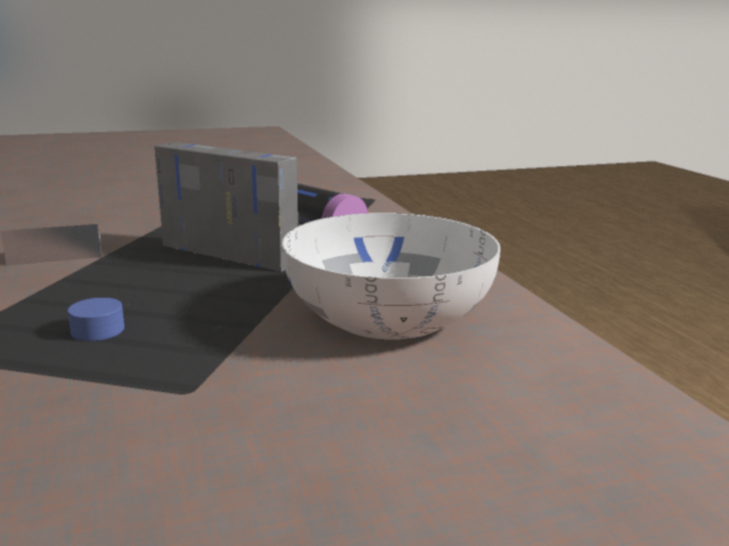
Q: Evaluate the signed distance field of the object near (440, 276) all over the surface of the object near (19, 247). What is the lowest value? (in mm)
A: 246 mm
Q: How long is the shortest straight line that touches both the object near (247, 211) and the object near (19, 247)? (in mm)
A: 65 mm
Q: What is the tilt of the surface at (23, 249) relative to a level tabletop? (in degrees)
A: 90°
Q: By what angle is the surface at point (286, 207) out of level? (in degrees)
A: 90°
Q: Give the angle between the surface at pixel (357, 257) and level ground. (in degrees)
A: 56°
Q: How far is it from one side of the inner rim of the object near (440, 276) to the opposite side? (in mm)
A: 177 mm
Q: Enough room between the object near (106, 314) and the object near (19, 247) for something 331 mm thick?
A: no
